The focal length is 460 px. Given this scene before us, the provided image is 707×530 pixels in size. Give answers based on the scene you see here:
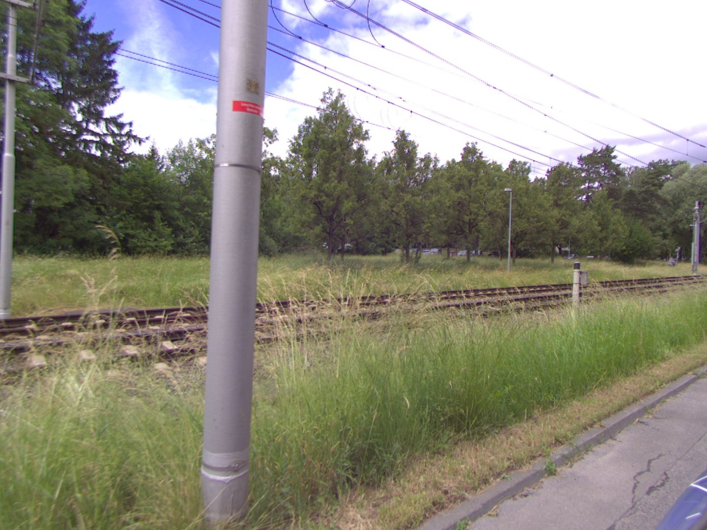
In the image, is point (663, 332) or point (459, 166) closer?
point (663, 332)

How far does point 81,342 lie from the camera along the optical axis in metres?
6.98

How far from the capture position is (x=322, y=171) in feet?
83.6

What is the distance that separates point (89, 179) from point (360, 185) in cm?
1661

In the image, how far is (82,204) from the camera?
26857 millimetres

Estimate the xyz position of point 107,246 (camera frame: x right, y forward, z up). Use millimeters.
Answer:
(-14855, 27231, 1086)

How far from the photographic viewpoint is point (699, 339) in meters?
8.58

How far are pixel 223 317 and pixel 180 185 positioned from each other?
90.3 ft

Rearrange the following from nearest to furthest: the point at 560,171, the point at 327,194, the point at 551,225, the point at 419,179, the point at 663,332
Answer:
the point at 663,332, the point at 327,194, the point at 419,179, the point at 551,225, the point at 560,171

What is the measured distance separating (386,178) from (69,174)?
19.4 meters

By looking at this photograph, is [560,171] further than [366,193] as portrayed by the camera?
Yes

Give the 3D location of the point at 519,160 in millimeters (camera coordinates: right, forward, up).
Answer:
(14921, 42098, 9090)

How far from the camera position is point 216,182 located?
120 ft

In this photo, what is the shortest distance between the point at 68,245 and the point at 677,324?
91.2ft

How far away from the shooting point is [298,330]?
30.5 ft

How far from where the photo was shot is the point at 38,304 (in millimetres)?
12368

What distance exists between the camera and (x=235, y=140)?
214 centimetres

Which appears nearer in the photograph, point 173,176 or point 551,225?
point 173,176

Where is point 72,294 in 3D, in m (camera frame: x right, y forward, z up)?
(-8.08, 12.95, -0.82)

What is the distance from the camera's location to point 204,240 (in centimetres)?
3440

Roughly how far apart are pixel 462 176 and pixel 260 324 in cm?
2909

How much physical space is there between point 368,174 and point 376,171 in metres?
1.19

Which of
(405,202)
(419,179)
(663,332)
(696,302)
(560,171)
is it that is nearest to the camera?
(663,332)
